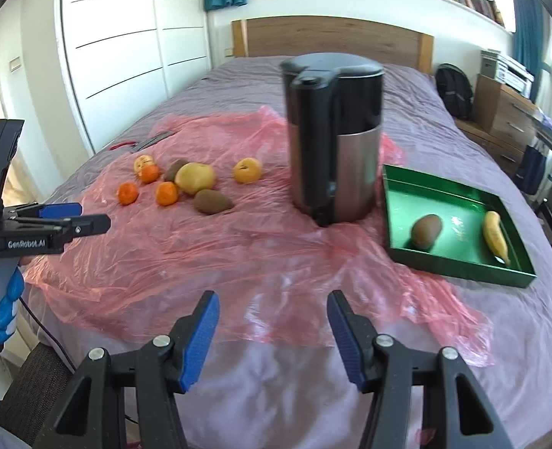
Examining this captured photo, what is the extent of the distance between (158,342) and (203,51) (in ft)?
7.201

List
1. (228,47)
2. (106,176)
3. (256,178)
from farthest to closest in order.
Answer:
(228,47) > (106,176) > (256,178)

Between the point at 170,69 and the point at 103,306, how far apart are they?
1633mm

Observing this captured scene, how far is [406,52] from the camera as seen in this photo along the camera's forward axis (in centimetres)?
117.3

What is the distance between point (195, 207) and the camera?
1.288 feet

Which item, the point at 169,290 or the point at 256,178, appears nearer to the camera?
the point at 169,290

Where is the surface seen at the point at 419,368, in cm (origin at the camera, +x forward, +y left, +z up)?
(6.0, -5.1, -5.0)

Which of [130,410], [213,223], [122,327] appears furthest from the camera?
[213,223]

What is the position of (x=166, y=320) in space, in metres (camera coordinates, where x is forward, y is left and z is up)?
(0.237, 0.128, -0.110)

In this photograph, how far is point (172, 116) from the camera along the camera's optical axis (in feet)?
2.482

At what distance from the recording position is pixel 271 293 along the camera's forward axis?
10.10 inches

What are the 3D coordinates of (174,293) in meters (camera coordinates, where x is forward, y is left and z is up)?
(0.260, 0.124, -0.083)

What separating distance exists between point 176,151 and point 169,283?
0.385m

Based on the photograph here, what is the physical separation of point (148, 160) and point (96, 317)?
38.7 centimetres

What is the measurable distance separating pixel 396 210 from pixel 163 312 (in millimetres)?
377

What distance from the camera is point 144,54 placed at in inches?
38.51

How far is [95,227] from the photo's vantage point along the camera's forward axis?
0.164 m

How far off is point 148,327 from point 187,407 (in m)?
0.107

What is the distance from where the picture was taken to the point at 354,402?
6.63 inches

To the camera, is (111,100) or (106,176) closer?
(106,176)

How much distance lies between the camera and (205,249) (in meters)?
0.312

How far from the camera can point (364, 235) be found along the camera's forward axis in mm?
282

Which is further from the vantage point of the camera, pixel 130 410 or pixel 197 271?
pixel 197 271
